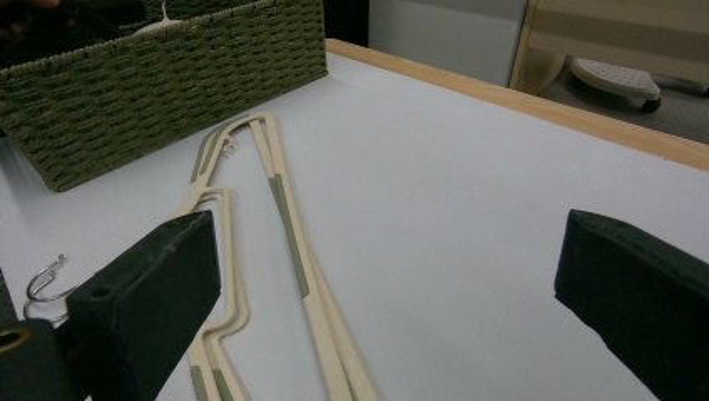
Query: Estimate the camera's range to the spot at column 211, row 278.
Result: around 9 centimeters
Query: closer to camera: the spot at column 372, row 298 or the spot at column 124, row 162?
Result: the spot at column 372, row 298
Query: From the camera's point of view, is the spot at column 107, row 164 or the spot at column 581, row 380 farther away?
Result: the spot at column 107, row 164
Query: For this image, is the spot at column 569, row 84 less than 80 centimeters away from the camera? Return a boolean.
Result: false
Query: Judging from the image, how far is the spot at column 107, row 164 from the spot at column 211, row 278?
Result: around 38 centimeters
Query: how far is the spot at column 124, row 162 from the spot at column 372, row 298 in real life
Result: around 32 centimeters
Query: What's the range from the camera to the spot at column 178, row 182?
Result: around 37 centimeters
